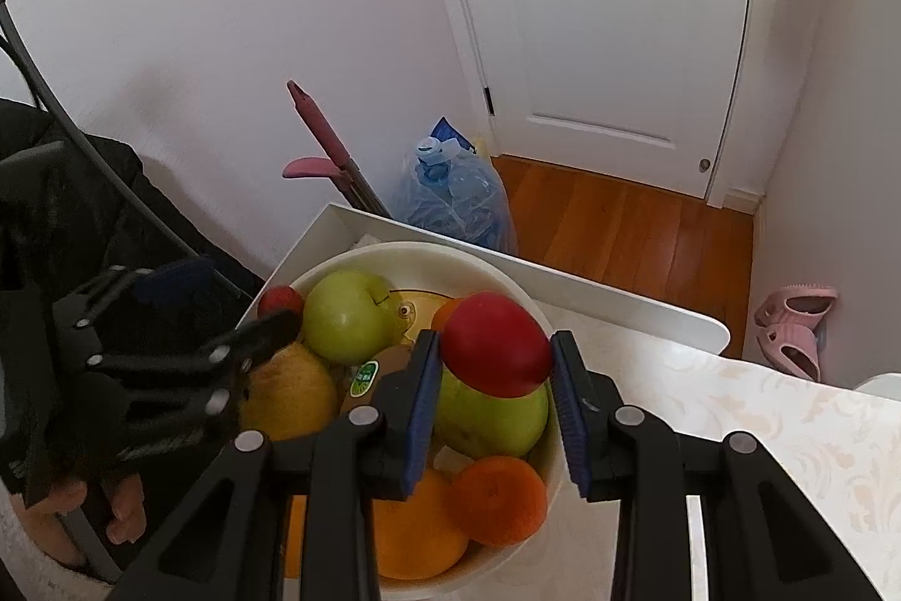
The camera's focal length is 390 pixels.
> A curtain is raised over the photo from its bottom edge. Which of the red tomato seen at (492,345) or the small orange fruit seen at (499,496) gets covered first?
The small orange fruit
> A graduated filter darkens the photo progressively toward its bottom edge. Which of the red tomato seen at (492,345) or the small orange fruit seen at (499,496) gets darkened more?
The small orange fruit
